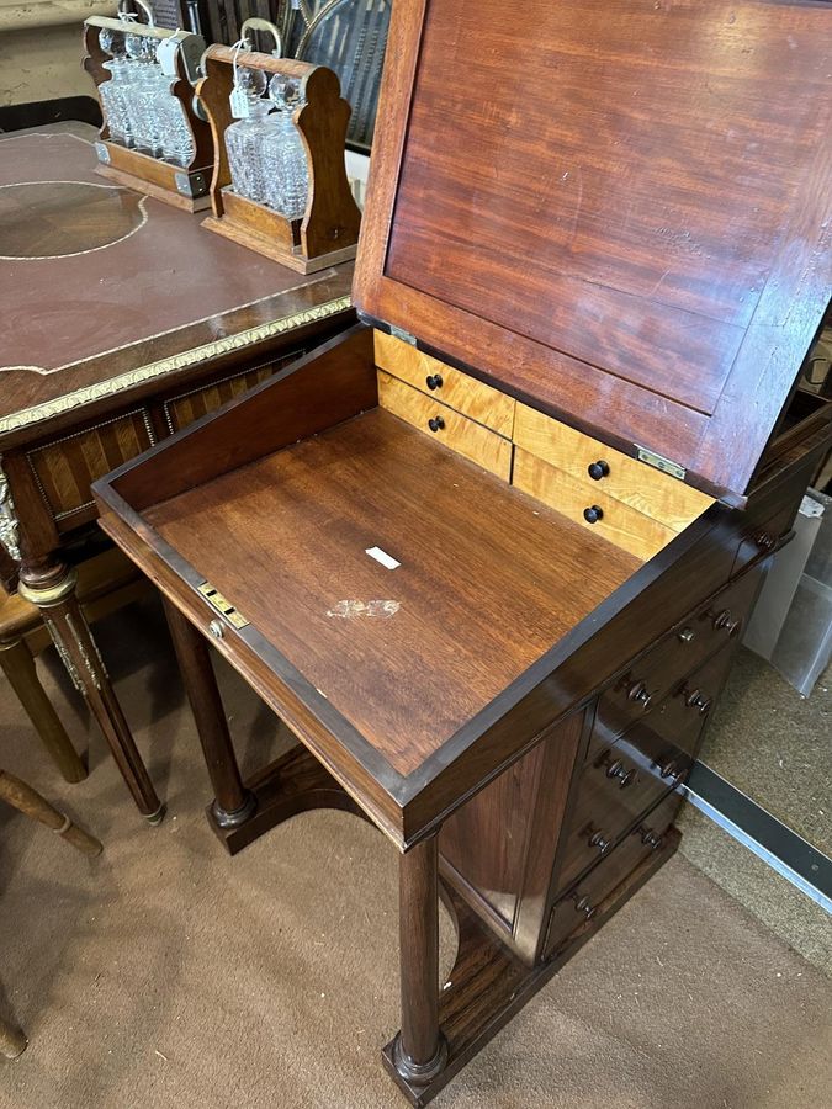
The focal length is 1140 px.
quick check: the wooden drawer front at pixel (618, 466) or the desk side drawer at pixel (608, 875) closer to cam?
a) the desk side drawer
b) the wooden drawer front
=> b
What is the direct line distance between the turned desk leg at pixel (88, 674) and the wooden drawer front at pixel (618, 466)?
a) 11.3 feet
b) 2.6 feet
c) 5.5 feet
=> b
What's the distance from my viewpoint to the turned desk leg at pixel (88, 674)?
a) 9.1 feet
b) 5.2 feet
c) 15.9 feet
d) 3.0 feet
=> b
